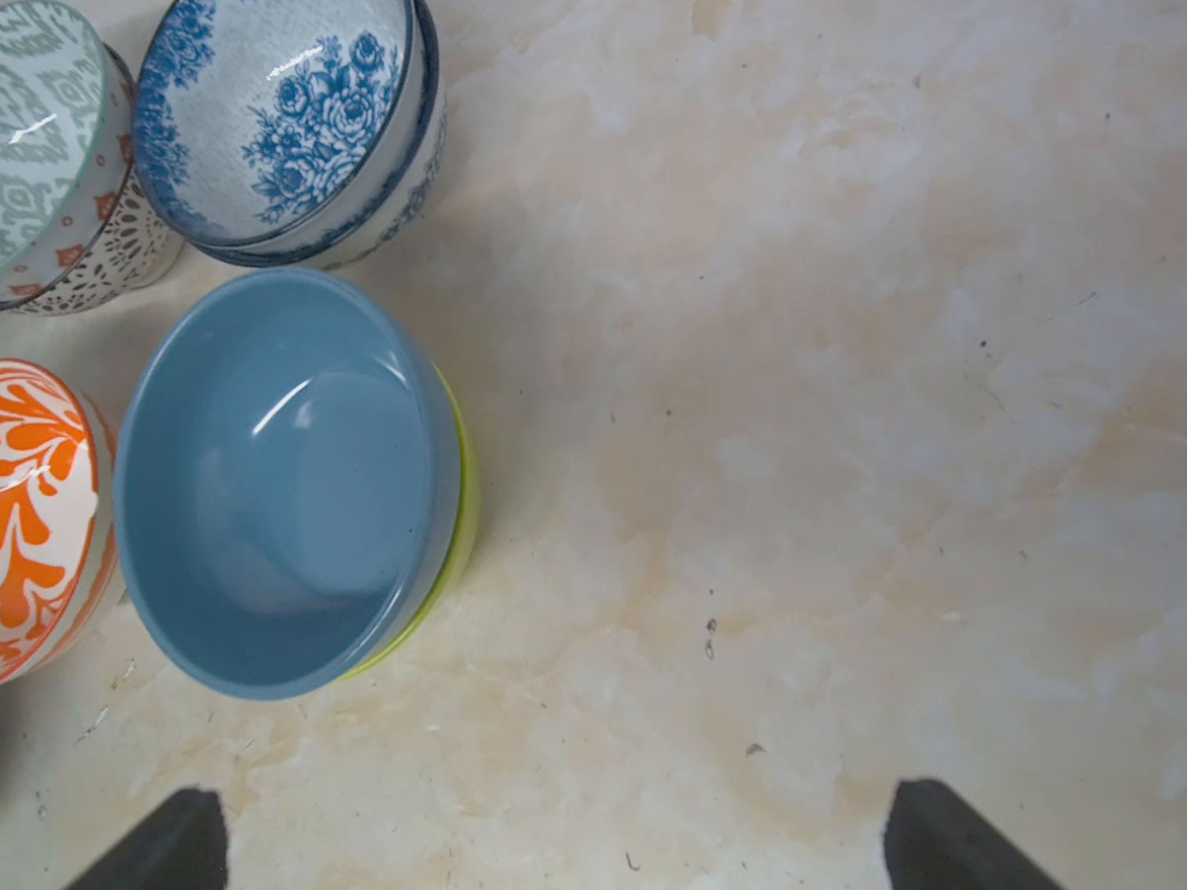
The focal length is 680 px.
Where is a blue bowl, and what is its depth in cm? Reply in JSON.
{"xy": [295, 478], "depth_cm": 24.3}
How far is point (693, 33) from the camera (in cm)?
26.5
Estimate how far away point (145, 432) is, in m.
0.215
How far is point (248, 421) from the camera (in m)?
0.238
